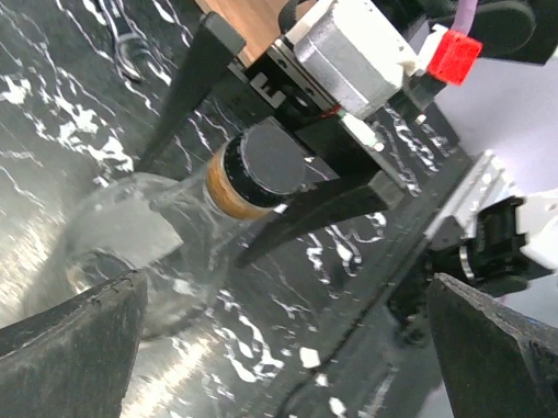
How far does the hand have to reach forward to get level with the black cap? Tell me briefly. Answer: 37 mm along the approach axis.
Is the gripper lined up with the black cap to within 39 mm? Answer: Yes.
